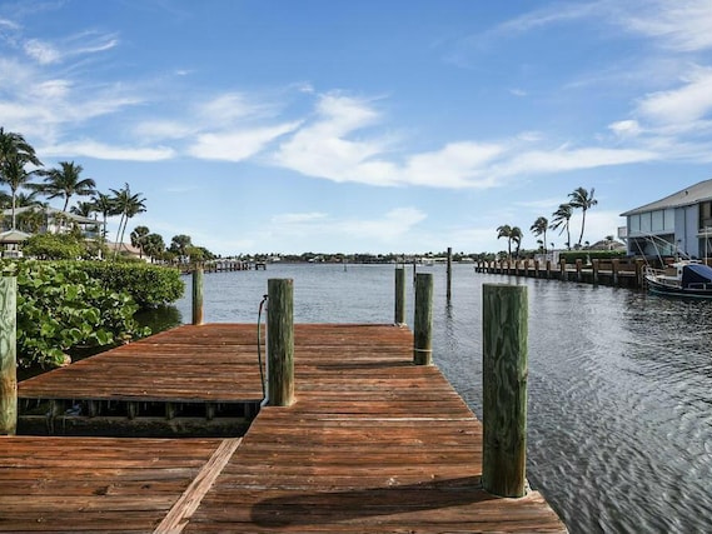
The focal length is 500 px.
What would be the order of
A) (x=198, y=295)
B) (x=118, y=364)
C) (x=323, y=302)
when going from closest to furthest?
1. (x=118, y=364)
2. (x=198, y=295)
3. (x=323, y=302)

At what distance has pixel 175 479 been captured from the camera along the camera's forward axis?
3.63 metres

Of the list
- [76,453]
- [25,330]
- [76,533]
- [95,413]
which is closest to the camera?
[76,533]

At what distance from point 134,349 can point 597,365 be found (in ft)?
33.5

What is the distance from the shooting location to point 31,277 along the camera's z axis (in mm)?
10448

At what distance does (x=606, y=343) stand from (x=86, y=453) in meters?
14.7

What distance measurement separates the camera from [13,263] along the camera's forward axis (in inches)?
454

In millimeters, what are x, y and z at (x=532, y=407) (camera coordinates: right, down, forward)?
(3035, 2413, 8667)

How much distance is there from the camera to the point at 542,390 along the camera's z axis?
9720 mm

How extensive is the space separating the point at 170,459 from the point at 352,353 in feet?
15.3

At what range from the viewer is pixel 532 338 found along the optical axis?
16.2 m

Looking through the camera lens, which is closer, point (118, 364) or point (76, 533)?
point (76, 533)

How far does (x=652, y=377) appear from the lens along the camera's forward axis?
10.8 meters

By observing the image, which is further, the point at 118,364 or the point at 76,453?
the point at 118,364

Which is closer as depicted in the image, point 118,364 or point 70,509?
point 70,509

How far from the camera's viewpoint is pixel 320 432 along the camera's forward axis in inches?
180

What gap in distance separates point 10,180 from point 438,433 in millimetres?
71635

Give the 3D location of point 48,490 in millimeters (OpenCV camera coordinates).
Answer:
(-2121, 1545, 3486)

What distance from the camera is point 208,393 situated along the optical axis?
6210 mm

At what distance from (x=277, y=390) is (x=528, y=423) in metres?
4.41

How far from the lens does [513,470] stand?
3322mm

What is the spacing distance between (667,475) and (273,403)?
478 cm

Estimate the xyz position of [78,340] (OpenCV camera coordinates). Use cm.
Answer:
(-578, 154, 1053)
